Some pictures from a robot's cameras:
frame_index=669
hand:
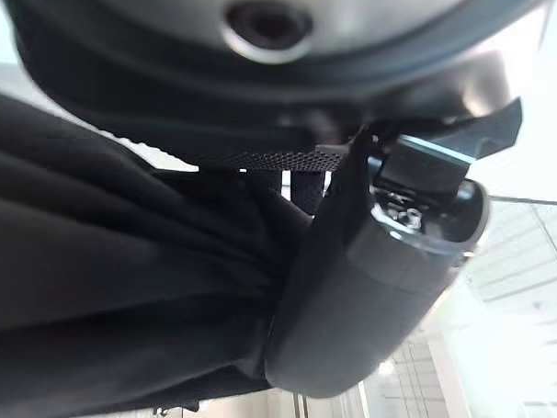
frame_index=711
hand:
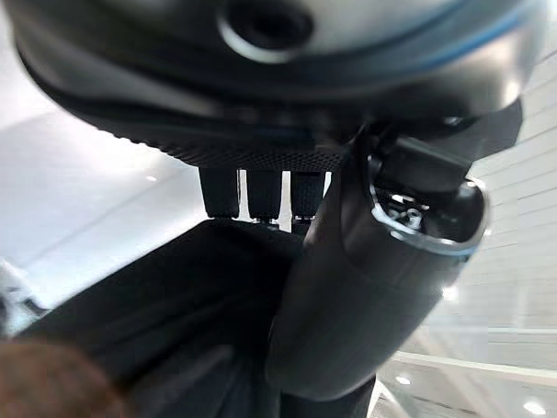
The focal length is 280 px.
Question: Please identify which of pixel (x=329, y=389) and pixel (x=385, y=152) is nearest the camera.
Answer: pixel (x=385, y=152)

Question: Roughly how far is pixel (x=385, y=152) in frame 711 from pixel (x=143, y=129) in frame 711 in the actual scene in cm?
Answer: about 5.8 cm

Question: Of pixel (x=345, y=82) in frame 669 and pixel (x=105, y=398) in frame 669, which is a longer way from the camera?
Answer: pixel (x=105, y=398) in frame 669

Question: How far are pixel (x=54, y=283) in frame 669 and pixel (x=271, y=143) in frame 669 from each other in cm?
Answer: about 6.2 cm

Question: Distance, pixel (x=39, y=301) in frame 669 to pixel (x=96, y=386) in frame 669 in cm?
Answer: about 3.0 cm

